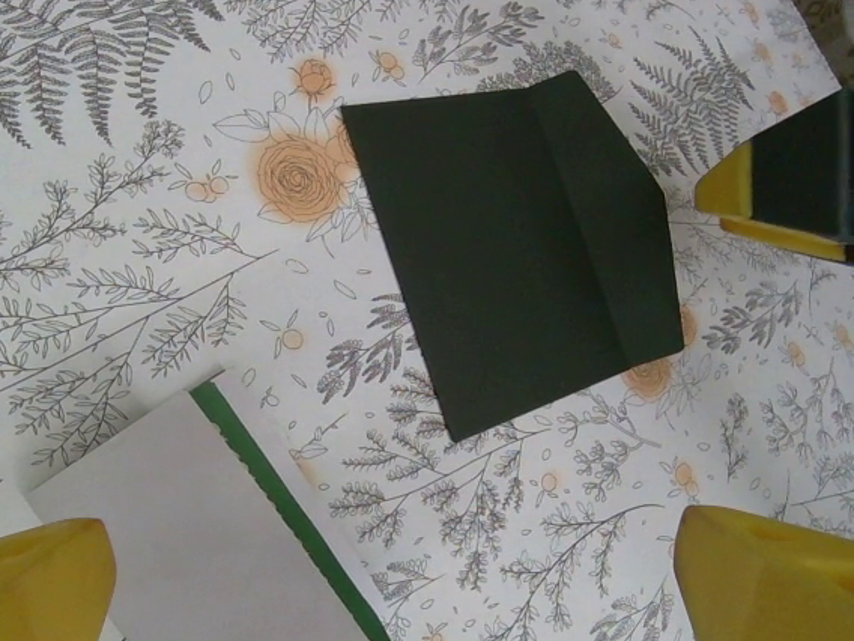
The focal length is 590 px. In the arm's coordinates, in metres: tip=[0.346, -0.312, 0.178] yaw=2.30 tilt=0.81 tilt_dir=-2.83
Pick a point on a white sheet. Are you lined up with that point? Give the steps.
White sheet: at (193, 545)
Going straight down, the gripper lands at: (262, 517)
Gap right in the image ≈ -0.018 m
Gap up in the image ≈ -0.010 m
Image right, in the arm's axes = (cos(yaw), sin(yaw)) = (cos(2.30), sin(2.30)) = (-0.666, 0.746)
Image up, in the arm's axes = (-sin(yaw), cos(yaw)) = (-0.746, -0.666)
Move = gap right × image right + gap up × image up = -0.018 × (-0.666, 0.746) + (-0.010) × (-0.746, -0.666) = (0.019, -0.007) m
Goal = tip + move = (0.346, -0.312) + (0.019, -0.007) = (0.365, -0.319) m
Length of the move = √(0.019² + (-0.007)²) = 0.02025 m
Lined up (within 0.02 m)? 0.02025 ≥ 0.02, so no
